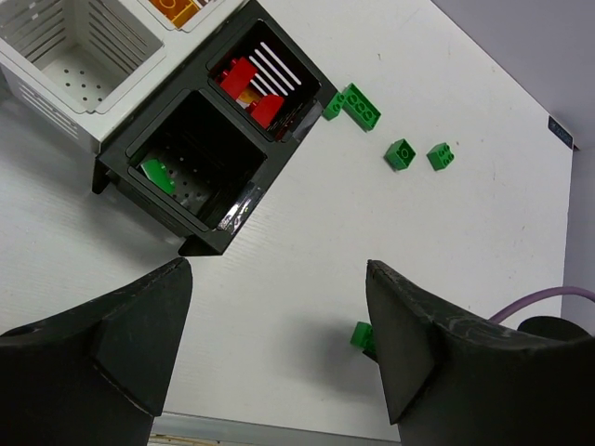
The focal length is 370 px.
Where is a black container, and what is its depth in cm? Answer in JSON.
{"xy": [224, 160], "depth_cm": 34.0}
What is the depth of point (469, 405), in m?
0.063
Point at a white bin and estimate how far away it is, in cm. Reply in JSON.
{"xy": [81, 60], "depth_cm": 32.8}
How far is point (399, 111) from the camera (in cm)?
56.1
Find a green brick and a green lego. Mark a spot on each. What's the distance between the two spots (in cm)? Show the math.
Green brick: pixel (441, 157), depth: about 57.1 cm
Green lego: pixel (400, 155), depth: about 52.6 cm
Difference in the image plane: about 7.8 cm
Depth difference = 57.1 - 52.6 = 4.5 cm
Distance = sqrt(difference in the image plane^2 + depth difference^2) = sqrt(7.8^2 + 4.5^2) = 9.0 cm
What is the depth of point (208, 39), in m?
0.283
